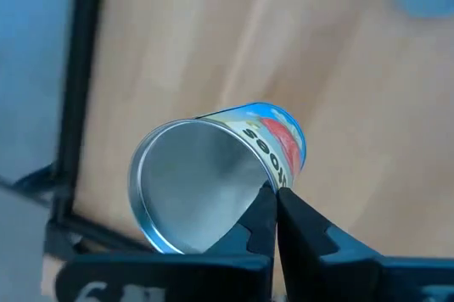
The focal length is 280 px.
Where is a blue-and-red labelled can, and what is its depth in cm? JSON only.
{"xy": [207, 158], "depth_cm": 13.7}
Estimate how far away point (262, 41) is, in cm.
26.2
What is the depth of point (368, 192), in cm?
29.4
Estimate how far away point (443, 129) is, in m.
0.258
